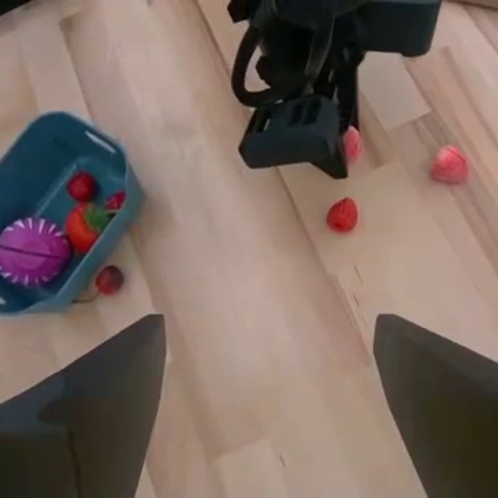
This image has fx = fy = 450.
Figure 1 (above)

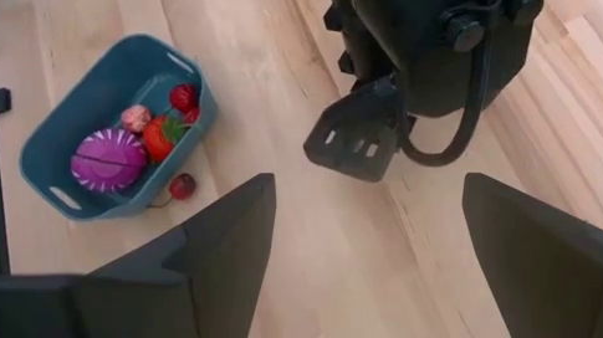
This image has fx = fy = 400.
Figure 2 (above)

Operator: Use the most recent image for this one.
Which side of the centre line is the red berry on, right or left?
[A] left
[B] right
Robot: A
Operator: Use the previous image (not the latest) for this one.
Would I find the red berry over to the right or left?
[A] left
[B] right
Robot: A
